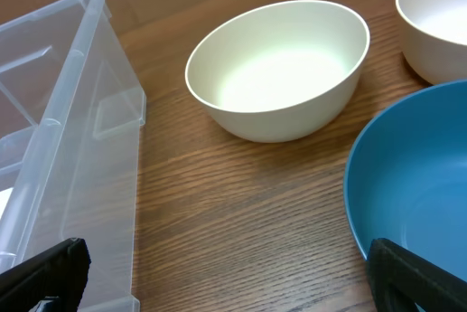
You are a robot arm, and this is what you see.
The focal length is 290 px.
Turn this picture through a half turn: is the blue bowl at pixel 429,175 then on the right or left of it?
left
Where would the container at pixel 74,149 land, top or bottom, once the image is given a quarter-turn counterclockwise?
bottom
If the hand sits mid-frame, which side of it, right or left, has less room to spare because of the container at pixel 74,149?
left
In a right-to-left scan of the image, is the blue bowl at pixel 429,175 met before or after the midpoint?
before
